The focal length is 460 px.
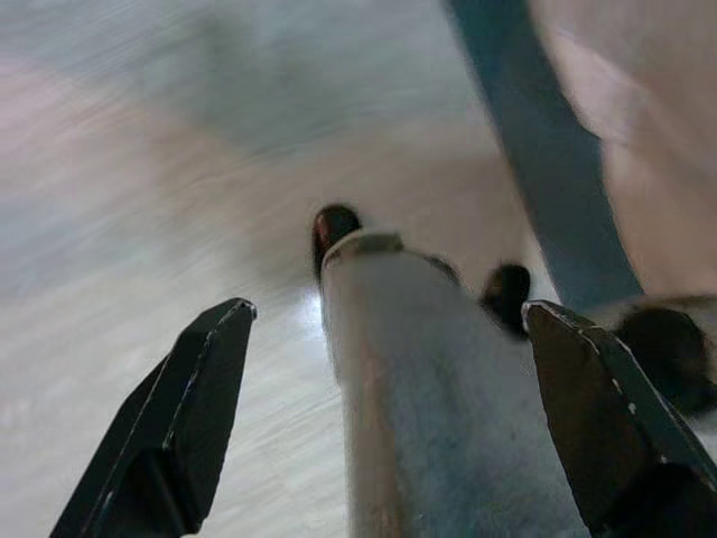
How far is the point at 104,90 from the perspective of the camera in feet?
1.839

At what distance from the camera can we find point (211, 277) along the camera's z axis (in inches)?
23.19

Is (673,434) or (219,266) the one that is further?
(219,266)

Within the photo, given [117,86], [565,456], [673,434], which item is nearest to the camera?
[673,434]

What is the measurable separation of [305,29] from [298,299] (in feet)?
1.128

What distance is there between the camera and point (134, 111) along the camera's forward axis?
564 millimetres

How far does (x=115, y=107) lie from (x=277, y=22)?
0.746 ft

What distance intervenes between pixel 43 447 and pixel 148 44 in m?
0.544

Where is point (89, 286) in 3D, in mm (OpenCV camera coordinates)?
(-352, 26, 581)

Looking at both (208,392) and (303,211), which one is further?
(303,211)

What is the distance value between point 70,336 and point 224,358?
2.014 feet

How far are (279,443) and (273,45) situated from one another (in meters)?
0.524

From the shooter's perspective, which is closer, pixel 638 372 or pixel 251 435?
pixel 638 372

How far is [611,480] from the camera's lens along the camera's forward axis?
0.075 m

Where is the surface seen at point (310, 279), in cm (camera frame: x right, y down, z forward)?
(-6.8, 1.8, 60.1)

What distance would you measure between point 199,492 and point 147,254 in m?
0.566

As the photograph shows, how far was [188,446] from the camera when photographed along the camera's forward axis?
0.236ft

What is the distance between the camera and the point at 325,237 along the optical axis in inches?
22.23

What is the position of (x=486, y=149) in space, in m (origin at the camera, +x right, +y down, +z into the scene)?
(0.168, -0.157, 0.610)

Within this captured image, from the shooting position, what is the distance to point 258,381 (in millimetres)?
612

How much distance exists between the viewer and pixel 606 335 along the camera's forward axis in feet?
0.279

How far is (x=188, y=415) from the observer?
72 mm

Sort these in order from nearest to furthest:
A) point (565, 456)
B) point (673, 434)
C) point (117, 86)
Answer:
point (673, 434) → point (565, 456) → point (117, 86)
